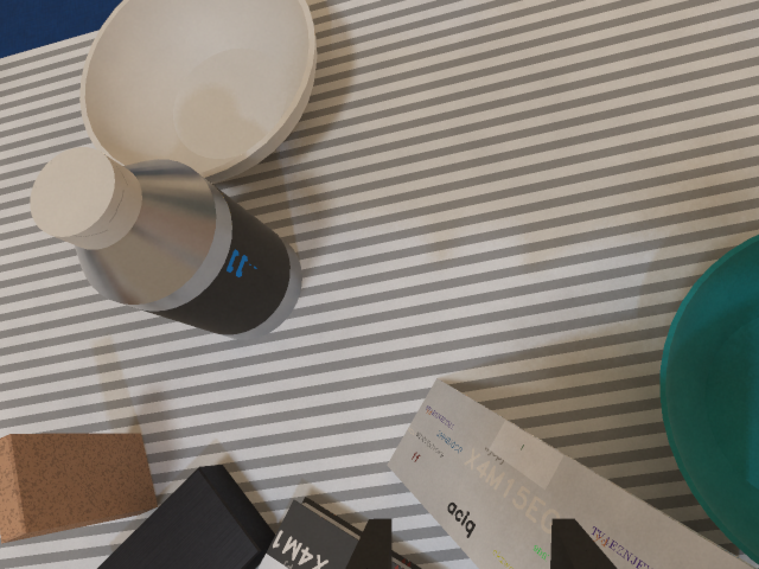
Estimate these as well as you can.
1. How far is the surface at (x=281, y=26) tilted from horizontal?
47°
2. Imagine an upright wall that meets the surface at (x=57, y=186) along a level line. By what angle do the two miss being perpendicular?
0°
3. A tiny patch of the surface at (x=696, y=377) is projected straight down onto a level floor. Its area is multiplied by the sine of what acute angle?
35°
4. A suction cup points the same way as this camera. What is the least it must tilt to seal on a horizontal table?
21°
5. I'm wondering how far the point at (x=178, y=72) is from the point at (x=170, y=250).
17.3cm
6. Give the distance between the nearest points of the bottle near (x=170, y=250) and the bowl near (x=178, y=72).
1.2cm
